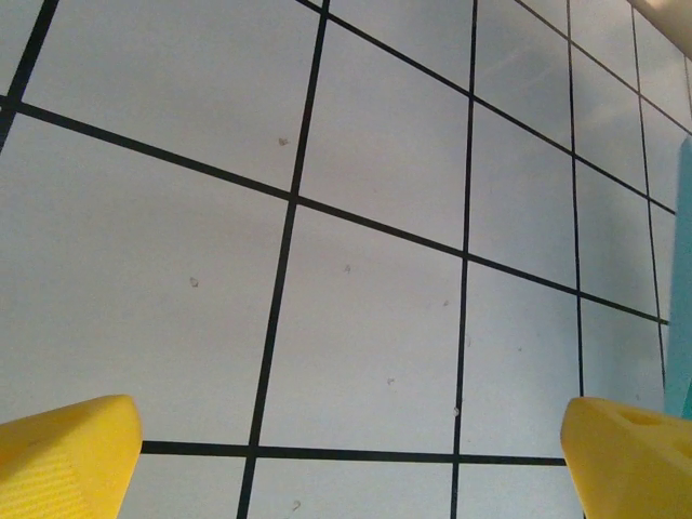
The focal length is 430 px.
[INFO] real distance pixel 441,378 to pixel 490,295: 0.06 m
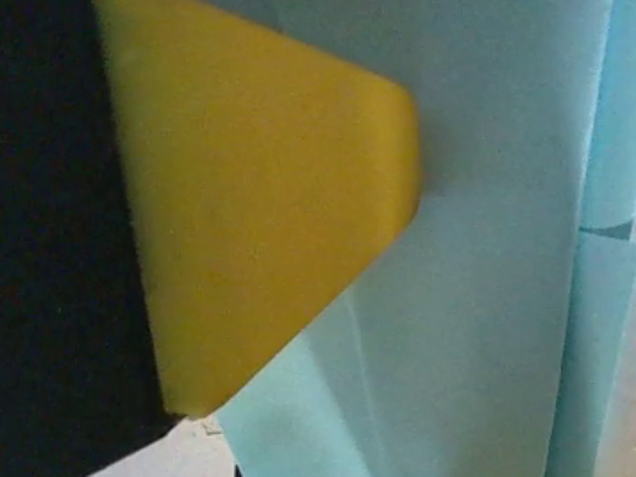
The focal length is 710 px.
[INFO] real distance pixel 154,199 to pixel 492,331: 0.04 m
